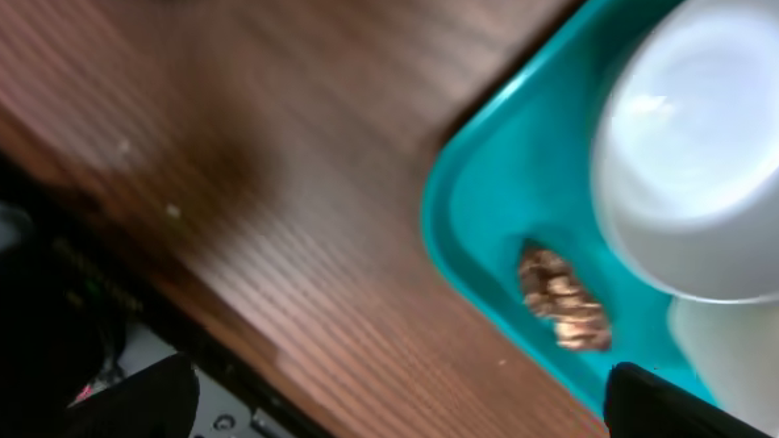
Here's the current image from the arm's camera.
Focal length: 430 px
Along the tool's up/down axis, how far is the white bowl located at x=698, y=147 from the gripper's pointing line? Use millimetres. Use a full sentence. In the gripper frame, the vertical correction needed to align with the white bowl located at x=698, y=147 is 22 millimeters up.
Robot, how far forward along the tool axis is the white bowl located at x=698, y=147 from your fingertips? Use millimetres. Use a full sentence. The white bowl located at x=698, y=147 lies ahead of the gripper tips, along the gripper axis, by 112 millimeters.
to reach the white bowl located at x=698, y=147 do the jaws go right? yes
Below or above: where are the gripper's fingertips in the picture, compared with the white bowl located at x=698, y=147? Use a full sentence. In the picture, the gripper's fingertips are below the white bowl located at x=698, y=147.
